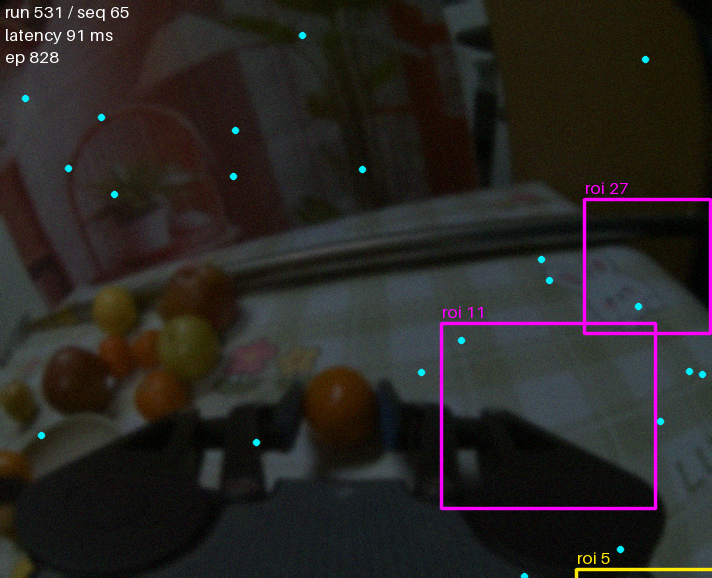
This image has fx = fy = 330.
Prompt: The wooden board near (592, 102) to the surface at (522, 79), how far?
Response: About 10.8 cm.

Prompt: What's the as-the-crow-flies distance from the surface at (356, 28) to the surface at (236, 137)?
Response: ~30.1 cm

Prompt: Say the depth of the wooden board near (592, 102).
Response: That's 25.2 cm.

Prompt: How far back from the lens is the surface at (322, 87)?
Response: Depth: 49.2 cm.

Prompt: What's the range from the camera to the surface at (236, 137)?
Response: That's 54.2 cm.

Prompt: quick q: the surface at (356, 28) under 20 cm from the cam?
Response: No.

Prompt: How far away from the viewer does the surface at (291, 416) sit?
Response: It's roughly 10.9 cm from the lens.

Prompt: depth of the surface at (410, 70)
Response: I'd say 46.8 cm.

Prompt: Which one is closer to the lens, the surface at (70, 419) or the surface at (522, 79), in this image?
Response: The surface at (70, 419) is in front.

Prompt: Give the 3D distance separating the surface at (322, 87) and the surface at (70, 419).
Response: Roughly 59.5 cm in a straight line.

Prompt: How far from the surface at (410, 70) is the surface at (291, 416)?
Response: It's about 60.4 cm.

